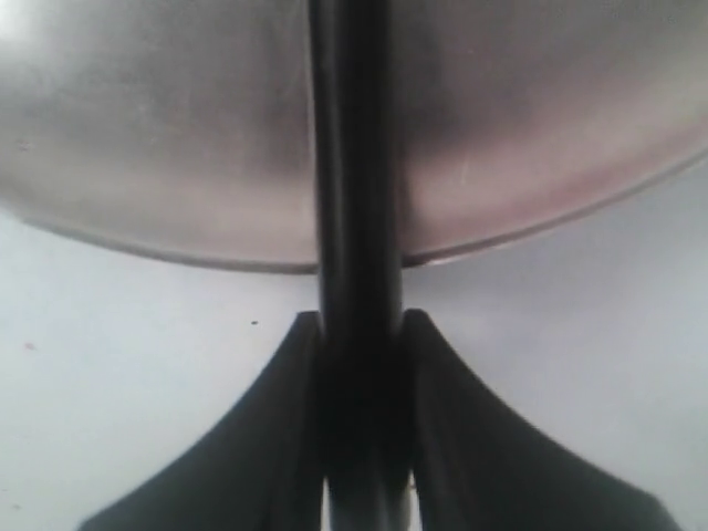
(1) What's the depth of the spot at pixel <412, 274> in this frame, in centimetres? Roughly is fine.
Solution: 13 centimetres
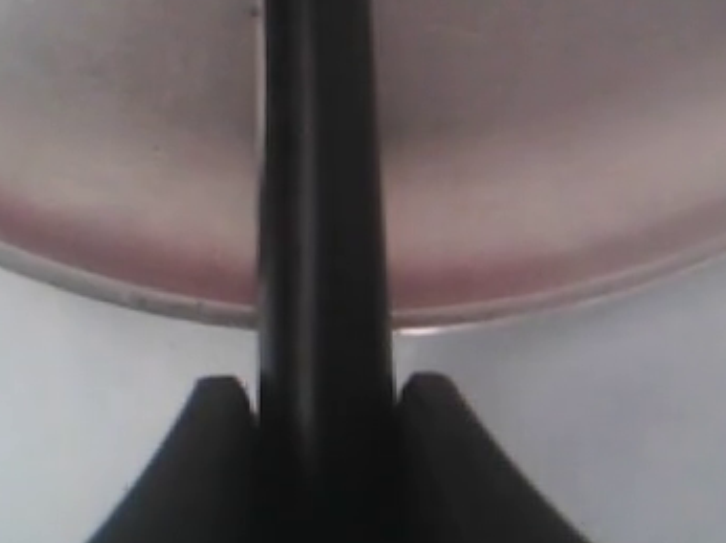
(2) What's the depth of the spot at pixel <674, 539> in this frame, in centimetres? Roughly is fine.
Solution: 17 centimetres
